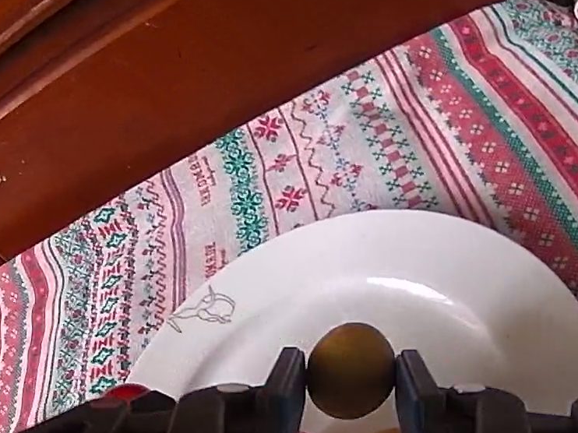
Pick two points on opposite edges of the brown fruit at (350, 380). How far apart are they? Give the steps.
True size ≈ 2.4 cm
Opposite edges: (350, 322), (350, 419)
Size in pixels = 419 − 322 = 97 px
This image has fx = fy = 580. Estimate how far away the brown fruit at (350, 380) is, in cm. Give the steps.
Depth = focal length × true size ÷ size in pixels = 580 × 2.4 ÷ 97 = 14.4 cm
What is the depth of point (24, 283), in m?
0.351
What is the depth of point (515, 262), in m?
0.201
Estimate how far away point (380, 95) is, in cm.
31.7
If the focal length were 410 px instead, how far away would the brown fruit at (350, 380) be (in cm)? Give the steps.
Depth = focal length × true size ÷ size in pixels = 410 × 2.4 ÷ 97 = 10.1 cm
